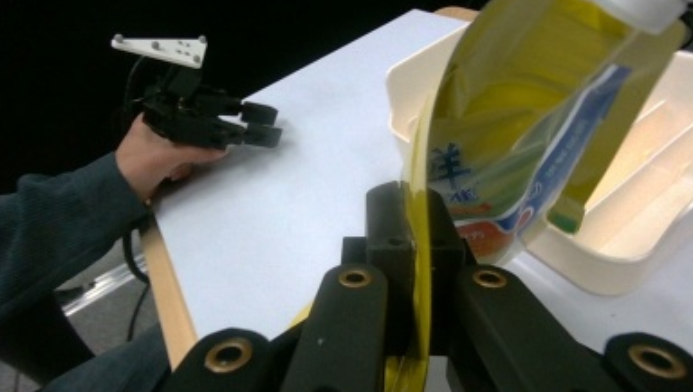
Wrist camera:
If I'm looking through this camera, how far away is the spot at (383, 40)? [cm] Use a full sentence. The picture puts the spot at (383, 40) at a depth of 60.3 centimetres.
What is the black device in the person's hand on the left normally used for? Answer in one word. Gripping
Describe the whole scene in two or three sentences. A black gripper in the foreground is holding a clear plastic pouch of yellow liquid over a white-topped table. A cream-coloured tray sits on the right side of the table. On the left, a person's hand holds another black gripper with a white plate attached to it.
Is it the spot at (421, 102) or the tray at (683, 172) that's farther from the camera? Use a full sentence. Out of the spot at (421, 102) and the tray at (683, 172), the one further from the camera is the spot at (421, 102).
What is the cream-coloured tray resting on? The white tabletop
nearer the camera? the spot at (619, 163) or the spot at (65, 360)
Use a full sentence. Comparing the spot at (619, 163) and the spot at (65, 360), the smaller distance from the camera belongs to the spot at (619, 163).
